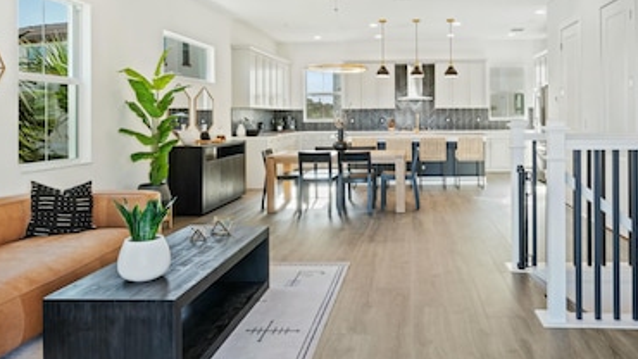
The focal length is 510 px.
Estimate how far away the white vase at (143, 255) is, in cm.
244.7
